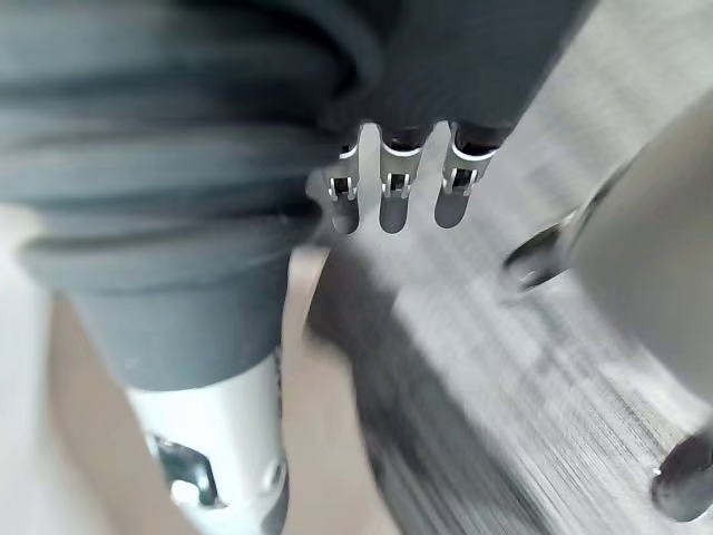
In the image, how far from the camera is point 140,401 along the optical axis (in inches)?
3.28

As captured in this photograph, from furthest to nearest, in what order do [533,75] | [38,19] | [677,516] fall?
[677,516] → [533,75] → [38,19]

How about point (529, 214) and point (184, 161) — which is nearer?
point (184, 161)

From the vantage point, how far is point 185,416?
3.28 inches

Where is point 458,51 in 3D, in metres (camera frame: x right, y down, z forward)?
(0.020, -0.042, 0.061)

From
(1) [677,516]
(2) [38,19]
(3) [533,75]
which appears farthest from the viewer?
(1) [677,516]

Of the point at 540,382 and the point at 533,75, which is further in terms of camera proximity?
the point at 540,382

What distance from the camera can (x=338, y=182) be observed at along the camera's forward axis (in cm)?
16.0

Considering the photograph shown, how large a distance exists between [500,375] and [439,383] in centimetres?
9.7

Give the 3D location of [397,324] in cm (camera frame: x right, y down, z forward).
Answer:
(8.7, 7.7, 58.7)

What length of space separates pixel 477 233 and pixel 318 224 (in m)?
0.548

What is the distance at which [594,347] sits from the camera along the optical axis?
0.523m

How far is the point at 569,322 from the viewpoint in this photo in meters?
0.533

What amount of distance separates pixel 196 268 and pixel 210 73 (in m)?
0.033

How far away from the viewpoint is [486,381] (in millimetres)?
548

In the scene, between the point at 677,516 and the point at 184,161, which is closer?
the point at 184,161

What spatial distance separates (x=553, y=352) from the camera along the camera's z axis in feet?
1.751

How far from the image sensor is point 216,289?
6.9 centimetres

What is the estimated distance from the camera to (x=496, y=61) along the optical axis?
0.065 m

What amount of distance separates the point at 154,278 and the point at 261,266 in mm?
20

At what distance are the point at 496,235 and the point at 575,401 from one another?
0.286 meters

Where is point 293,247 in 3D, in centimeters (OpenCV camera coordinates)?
(-1.2, -0.7, 7.3)

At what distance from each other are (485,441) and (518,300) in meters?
0.233
